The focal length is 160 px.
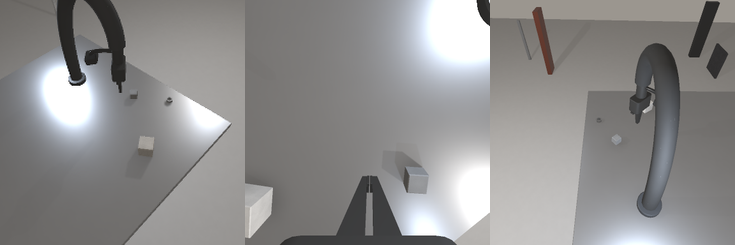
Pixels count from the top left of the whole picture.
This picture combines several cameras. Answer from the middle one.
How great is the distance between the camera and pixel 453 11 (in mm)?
244

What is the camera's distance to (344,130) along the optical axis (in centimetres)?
27.6

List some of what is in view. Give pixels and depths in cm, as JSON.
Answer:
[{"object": "cube", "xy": [416, 180], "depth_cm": 25.0}]

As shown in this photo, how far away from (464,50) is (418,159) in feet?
0.629

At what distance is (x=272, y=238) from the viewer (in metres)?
0.310

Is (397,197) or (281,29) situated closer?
(281,29)

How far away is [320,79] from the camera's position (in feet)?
0.869

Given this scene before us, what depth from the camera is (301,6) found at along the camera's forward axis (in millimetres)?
251

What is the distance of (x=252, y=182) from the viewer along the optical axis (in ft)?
0.967

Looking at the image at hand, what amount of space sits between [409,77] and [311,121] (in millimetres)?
179

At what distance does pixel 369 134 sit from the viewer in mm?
275

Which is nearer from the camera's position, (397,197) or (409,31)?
(409,31)

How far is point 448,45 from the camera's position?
25.1cm

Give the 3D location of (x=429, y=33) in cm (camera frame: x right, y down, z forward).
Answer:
(9.7, -13.8, 24.9)

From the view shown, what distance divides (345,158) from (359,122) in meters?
0.068

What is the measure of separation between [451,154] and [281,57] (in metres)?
0.326

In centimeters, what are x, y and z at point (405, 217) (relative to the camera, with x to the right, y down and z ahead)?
(7.2, 18.0, 29.6)
